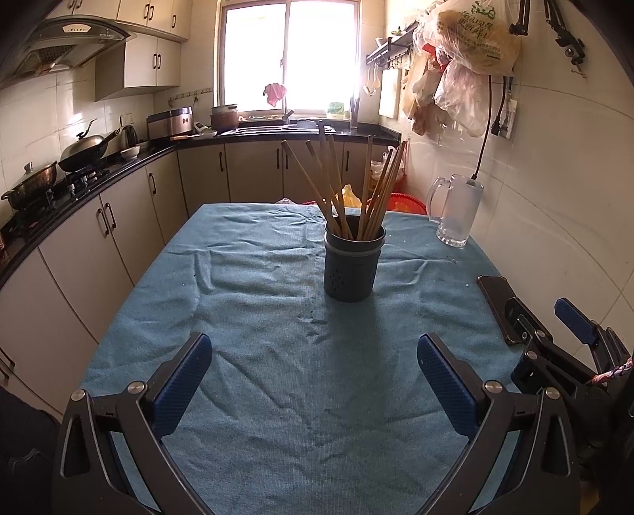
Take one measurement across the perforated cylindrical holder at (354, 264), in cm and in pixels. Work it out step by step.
Physical size ≈ 6.9 cm
Edges: (325, 263), (376, 264)
Size in the image = √((376 − 325)² + (264 − 263)²) = 51 px
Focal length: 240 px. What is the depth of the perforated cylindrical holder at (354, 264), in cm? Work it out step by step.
Depth = focal length × physical size ÷ size in the image = 240 × 6.9 ÷ 51 = 32.5 cm
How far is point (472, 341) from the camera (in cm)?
28.9
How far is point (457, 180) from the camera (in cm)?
43.3
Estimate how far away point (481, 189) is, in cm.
41.2
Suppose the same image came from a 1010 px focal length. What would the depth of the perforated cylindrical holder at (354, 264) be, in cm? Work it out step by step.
Depth = focal length × physical size ÷ size in the image = 1010 × 6.9 ÷ 51 = 136.6 cm
